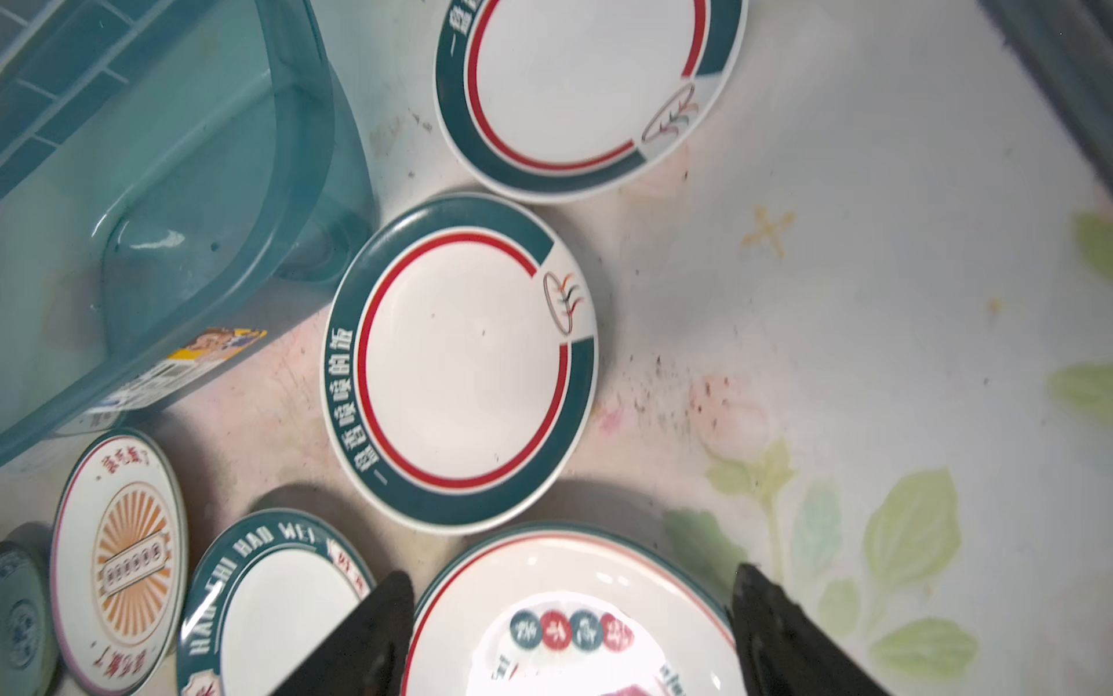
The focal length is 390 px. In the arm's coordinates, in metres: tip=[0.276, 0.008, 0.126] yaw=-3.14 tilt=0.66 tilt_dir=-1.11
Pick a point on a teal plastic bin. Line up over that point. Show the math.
Teal plastic bin: pixel (187, 204)
Going straight down, the gripper lands at: (635, 489)
Error right in the image ≈ -0.382 m
Error up in the image ≈ 0.201 m
Image right, in the arm's axes = (cos(yaw), sin(yaw)) = (cos(-3.14), sin(-3.14)) = (-1.000, -0.002)
Image up, in the arm's axes = (-sin(yaw), cos(yaw)) = (0.002, -1.000)
Move = error right × image right + error up × image up = -0.382 × (-1.000, -0.002) + 0.201 × (0.002, -1.000) = (0.382, -0.200) m
New position = tip + move = (0.276, 0.008) + (0.382, -0.200) = (0.658, -0.192) m
Length of the move = √(0.382² + (-0.200)²) = 0.431 m
Lined up to begin with (within 0.02 m)? 0.431 ≥ 0.02, so no
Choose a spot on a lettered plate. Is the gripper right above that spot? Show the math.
Lettered plate: pixel (461, 361)
Going straight down, the gripper lands at: (635, 489)
Error right in the image ≈ -0.109 m
Error up in the image ≈ 0.067 m
Image right, in the arm's axes = (cos(yaw), sin(yaw)) = (cos(-3.14), sin(-3.14)) = (-1.000, -0.002)
Image up, in the arm's axes = (-sin(yaw), cos(yaw)) = (0.002, -1.000)
Move = error right × image right + error up × image up = -0.109 × (-1.000, -0.002) + 0.067 × (0.002, -1.000) = (0.109, -0.067) m
New position = tip + move = (0.276, 0.008) + (0.109, -0.067) = (0.385, -0.059) m
Length of the move = √(0.109² + (-0.067)²) = 0.128 m
Lined up (within 0.02 m)? 0.128 ≥ 0.02, so no
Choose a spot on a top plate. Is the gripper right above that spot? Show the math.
Top plate: pixel (577, 85)
Going straight down, the gripper lands at: (635, 489)
Error right in the image ≈ -0.033 m
Error up in the image ≈ 0.223 m
Image right, in the arm's axes = (cos(yaw), sin(yaw)) = (cos(-3.14), sin(-3.14)) = (-1.000, -0.002)
Image up, in the arm's axes = (-sin(yaw), cos(yaw)) = (0.002, -1.000)
Move = error right × image right + error up × image up = -0.033 × (-1.000, -0.002) + 0.223 × (0.002, -1.000) = (0.033, -0.223) m
New position = tip + move = (0.276, 0.008) + (0.033, -0.223) = (0.309, -0.215) m
Length of the move = √(0.033² + (-0.223)²) = 0.225 m
Lined up (within 0.02 m)? 0.225 ≥ 0.02, so no
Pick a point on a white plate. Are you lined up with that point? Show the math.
White plate: pixel (558, 610)
Going straight down, the gripper lands at: (635, 489)
Error right in the image ≈ -0.042 m
Error up in the image ≈ -0.061 m
Image right, in the arm's axes = (cos(yaw), sin(yaw)) = (cos(-3.14), sin(-3.14)) = (-1.000, -0.002)
Image up, in the arm's axes = (-sin(yaw), cos(yaw)) = (0.002, -1.000)
Move = error right × image right + error up × image up = -0.042 × (-1.000, -0.002) + (-0.061) × (0.002, -1.000) = (0.042, 0.061) m
New position = tip + move = (0.276, 0.008) + (0.042, 0.061) = (0.318, 0.069) m
Length of the move = √(0.042² + 0.061²) = 0.074 m
Lined up (within 0.02 m)? 0.074 ≥ 0.02, so no
